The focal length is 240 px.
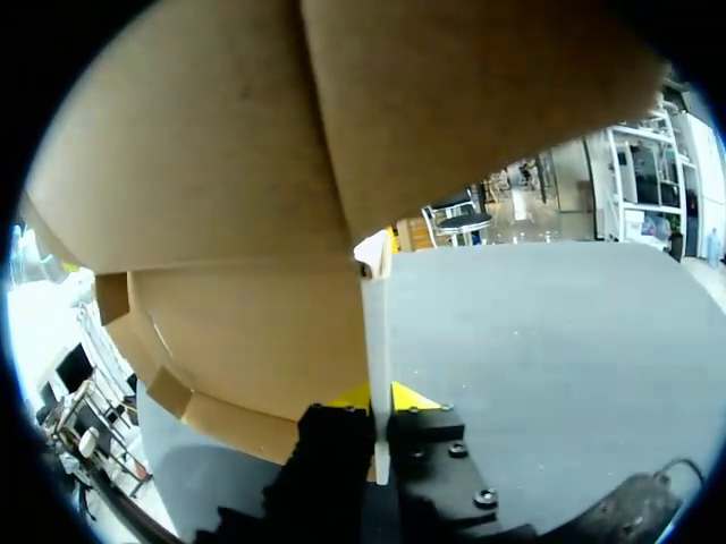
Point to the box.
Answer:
[227,192]

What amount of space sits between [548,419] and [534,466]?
0.132ft

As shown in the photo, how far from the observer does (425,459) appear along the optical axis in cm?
5.5

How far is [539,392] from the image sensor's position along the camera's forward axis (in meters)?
0.149

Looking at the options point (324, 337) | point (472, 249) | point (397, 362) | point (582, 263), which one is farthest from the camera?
point (472, 249)

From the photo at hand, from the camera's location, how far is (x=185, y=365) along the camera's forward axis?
143 mm

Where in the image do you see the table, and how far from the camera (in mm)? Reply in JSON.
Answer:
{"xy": [533, 340], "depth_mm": 205}

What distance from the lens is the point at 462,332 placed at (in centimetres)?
25.8

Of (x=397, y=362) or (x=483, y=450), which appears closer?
(x=483, y=450)

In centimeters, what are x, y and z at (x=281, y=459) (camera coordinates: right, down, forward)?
(-6.9, 11.9, 12.6)

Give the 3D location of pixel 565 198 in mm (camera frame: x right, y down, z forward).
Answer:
(3585, -1778, 3291)

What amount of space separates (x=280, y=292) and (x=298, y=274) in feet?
0.046

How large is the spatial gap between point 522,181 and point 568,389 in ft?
18.696

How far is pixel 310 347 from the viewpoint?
0.363 ft

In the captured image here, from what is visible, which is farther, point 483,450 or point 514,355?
point 514,355

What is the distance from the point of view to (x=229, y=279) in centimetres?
9.8

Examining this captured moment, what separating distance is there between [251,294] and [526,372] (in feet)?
0.709

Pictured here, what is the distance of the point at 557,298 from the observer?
251mm

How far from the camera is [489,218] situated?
1.340m
